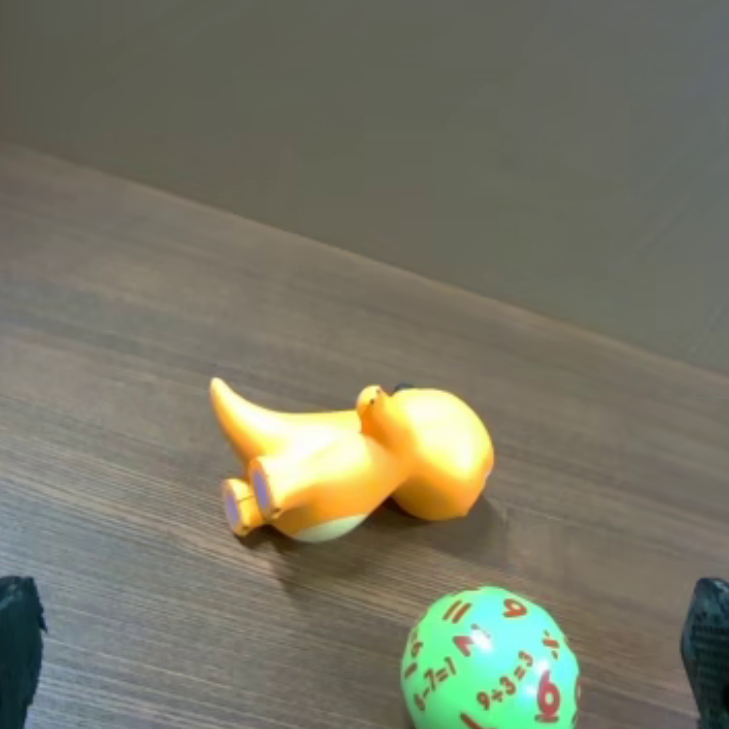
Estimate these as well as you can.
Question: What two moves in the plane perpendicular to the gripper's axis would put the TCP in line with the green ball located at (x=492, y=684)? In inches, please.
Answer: It's 1.7in right and 4.7in down.

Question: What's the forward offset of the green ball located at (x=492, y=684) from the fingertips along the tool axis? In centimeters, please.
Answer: Something like 8.4cm.

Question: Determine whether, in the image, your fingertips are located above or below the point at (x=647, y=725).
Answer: In the image, the fingertips are above the point at (x=647, y=725).

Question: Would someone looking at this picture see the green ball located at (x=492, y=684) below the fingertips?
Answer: Yes.

